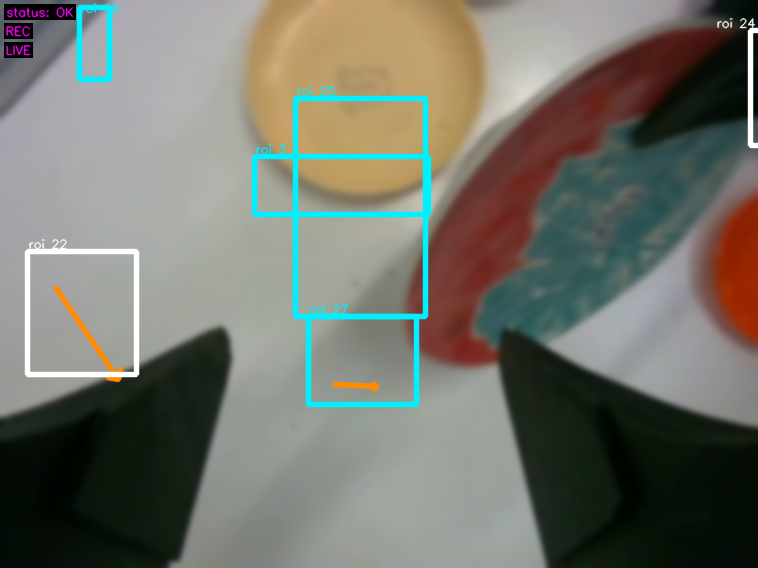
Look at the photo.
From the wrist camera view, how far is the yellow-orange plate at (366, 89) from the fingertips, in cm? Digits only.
31.5
